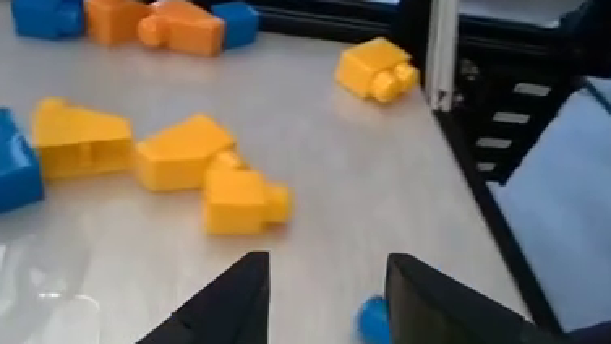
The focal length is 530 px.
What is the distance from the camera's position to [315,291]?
336mm

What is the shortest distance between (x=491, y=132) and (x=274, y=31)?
1.022ft

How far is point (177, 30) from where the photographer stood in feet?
1.56

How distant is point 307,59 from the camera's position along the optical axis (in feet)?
1.75

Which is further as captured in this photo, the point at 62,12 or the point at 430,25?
the point at 430,25

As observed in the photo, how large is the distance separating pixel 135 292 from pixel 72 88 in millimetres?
202

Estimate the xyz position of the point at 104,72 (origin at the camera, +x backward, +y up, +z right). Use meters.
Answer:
(-0.442, 0.086, -0.174)

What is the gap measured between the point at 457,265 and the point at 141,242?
22.1 centimetres

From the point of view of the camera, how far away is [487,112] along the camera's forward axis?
2.162ft

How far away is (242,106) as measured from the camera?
1.488 feet

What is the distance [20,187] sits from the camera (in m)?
0.31

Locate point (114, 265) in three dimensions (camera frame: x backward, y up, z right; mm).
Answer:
(-311, -57, -117)

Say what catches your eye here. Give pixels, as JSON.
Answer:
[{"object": "lone blue block", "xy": [378, 330]}]

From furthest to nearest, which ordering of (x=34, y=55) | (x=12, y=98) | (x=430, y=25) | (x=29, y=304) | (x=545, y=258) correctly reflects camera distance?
(x=545, y=258) → (x=430, y=25) → (x=34, y=55) → (x=12, y=98) → (x=29, y=304)

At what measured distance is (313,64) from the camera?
53.1cm

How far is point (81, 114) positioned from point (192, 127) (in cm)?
7.6

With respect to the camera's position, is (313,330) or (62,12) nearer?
(313,330)

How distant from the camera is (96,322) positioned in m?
0.28
